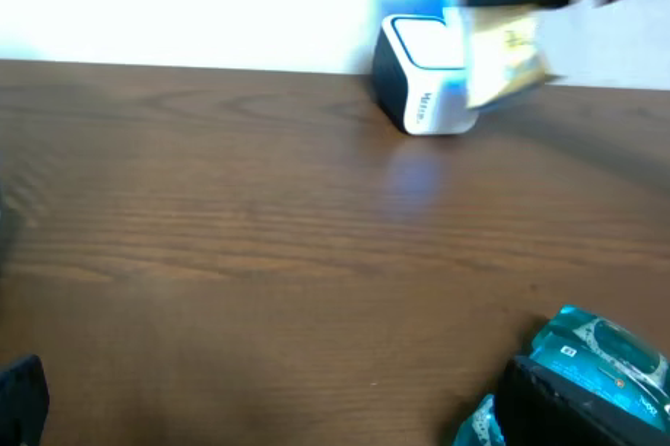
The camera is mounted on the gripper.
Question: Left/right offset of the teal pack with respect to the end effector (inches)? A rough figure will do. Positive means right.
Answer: 6

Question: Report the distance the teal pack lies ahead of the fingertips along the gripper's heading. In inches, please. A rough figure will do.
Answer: 4

